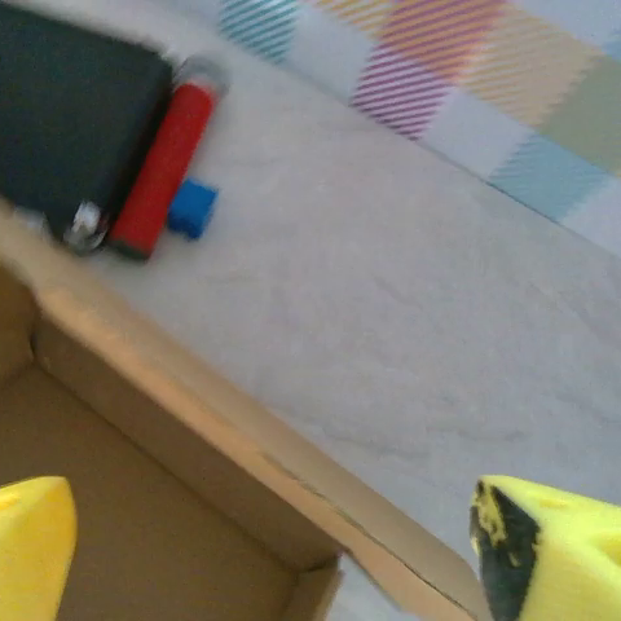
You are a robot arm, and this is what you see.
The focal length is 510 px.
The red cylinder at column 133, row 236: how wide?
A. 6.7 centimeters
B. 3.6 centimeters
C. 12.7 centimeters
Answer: B
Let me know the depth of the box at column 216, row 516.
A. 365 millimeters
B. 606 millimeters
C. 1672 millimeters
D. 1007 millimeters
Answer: A
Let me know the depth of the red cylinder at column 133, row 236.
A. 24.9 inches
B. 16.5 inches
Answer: B
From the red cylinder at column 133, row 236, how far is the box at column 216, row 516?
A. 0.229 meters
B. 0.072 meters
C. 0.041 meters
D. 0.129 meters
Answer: A
